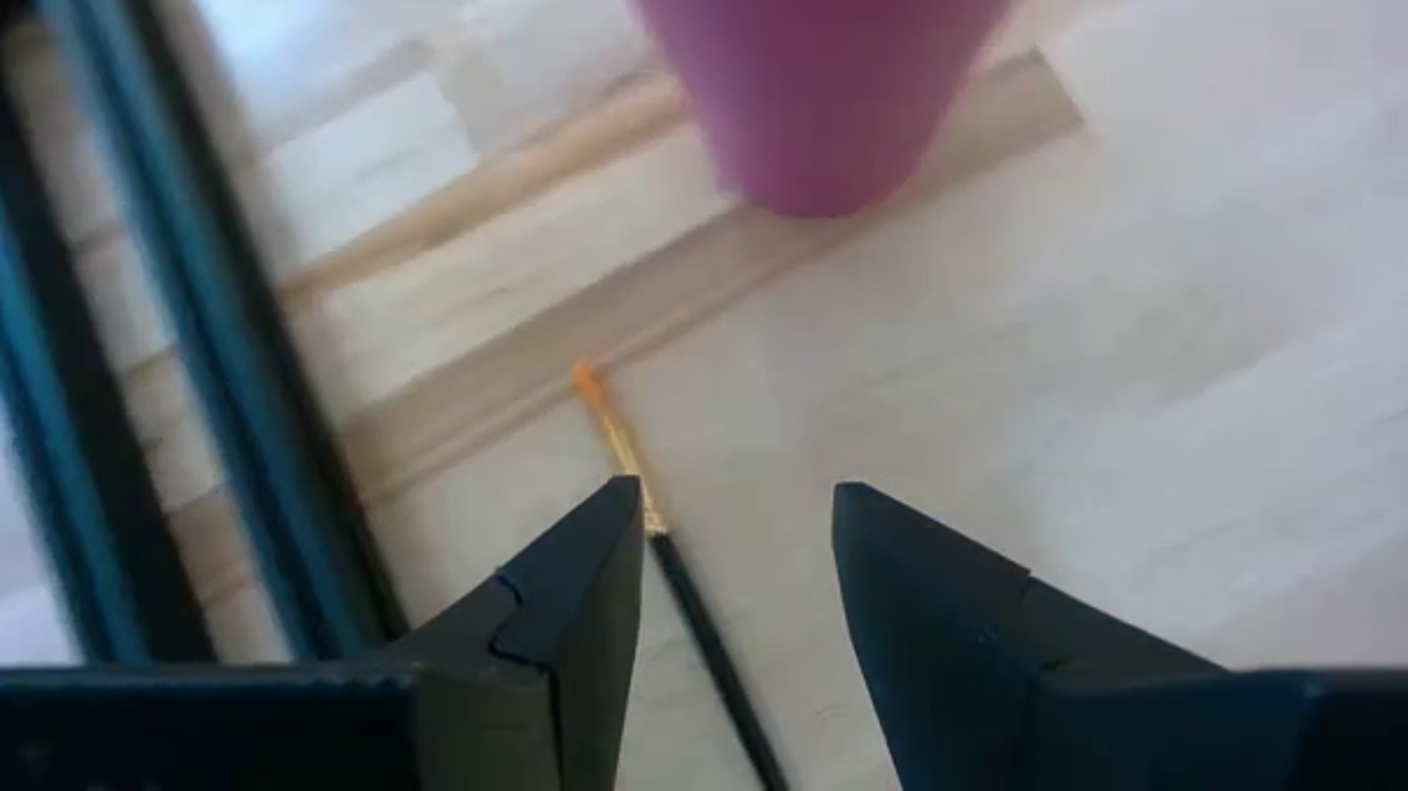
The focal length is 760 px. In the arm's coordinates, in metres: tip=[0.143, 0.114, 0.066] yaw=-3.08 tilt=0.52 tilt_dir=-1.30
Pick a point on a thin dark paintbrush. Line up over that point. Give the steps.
Thin dark paintbrush: at (659, 543)
Where the gripper would land: (750, 508)
Error right in the picture ~ -0.022 m
Error up in the picture ~ -0.008 m
Picture right, in the arm's axes = (cos(yaw), sin(yaw)) = (cos(-3.08), sin(-3.08)) = (-0.998, -0.062)
Picture up, in the arm's axes = (-sin(yaw), cos(yaw)) = (0.062, -0.998)
Move = error right * picture right + error up * picture up = -0.022 * (-0.998, -0.062) + (-0.008) * (0.062, -0.998) = (0.021, 0.009) m
Target = tip + move = (0.143, 0.114) + (0.021, 0.009) = (0.164, 0.123) m
Length of the move = sqrt(0.021**2 + 0.009**2) = 0.023 m
Lined up already (within 0.02 m)? 0.023 >= 0.02, so no
